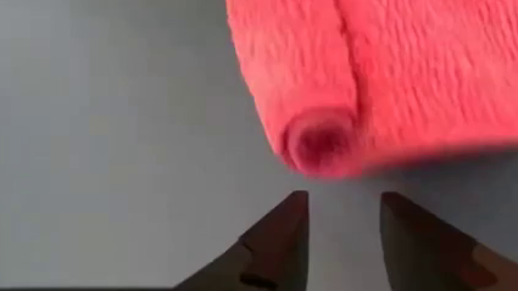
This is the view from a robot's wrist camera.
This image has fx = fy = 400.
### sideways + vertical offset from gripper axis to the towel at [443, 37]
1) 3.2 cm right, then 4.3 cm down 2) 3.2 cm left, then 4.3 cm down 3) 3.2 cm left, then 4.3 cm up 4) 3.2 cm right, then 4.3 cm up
4) 3.2 cm right, then 4.3 cm up

